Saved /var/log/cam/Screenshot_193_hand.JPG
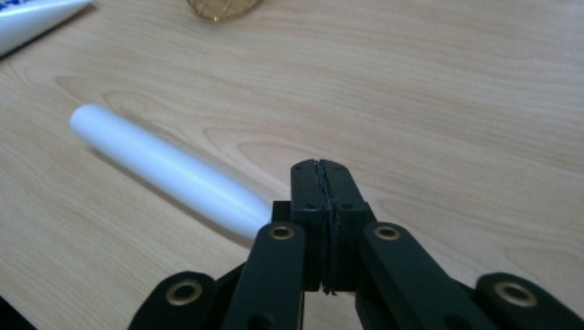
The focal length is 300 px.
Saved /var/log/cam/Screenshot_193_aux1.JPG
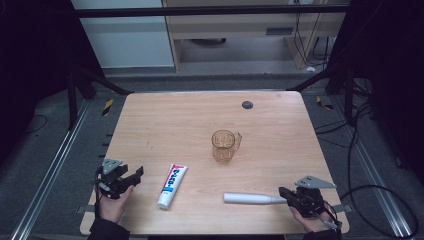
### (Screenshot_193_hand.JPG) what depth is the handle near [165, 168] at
6.5 inches, roughly.

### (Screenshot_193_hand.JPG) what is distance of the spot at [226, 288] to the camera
That's 2.4 inches.

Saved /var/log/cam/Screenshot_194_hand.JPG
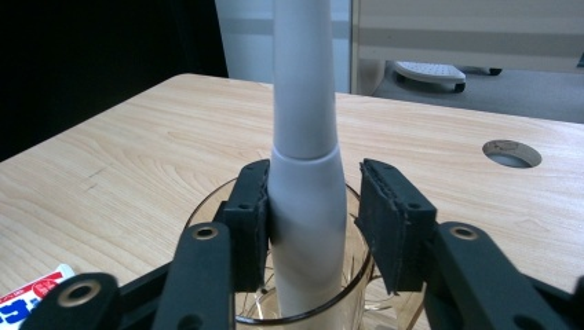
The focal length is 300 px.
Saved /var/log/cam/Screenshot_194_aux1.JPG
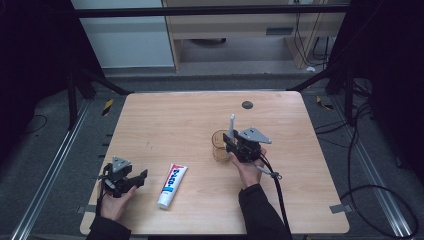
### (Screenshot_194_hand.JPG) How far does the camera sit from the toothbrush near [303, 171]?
The depth is 3.1 inches.

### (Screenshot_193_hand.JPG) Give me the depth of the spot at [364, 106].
7.4 inches, roughly.

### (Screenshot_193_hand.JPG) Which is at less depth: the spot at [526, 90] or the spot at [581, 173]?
The nearer one is the spot at [581, 173].

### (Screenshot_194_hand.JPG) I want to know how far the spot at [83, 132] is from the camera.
16.7 inches.

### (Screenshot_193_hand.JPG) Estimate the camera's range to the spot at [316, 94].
It's about 7.8 inches away.

